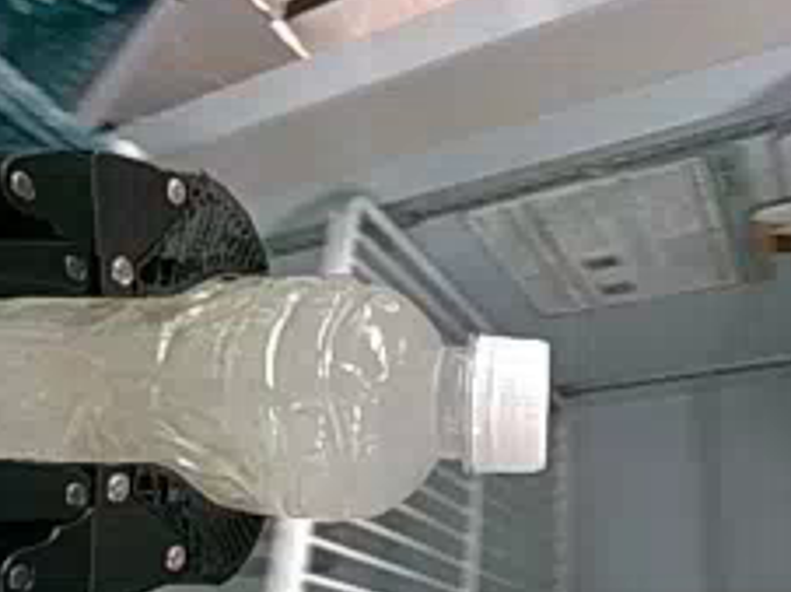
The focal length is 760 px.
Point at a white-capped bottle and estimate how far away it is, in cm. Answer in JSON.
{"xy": [278, 387], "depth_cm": 14.5}
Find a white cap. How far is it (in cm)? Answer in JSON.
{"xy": [509, 359], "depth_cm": 16.4}
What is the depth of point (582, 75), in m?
0.35
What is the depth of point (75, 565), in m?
0.13
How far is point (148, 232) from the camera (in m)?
0.14
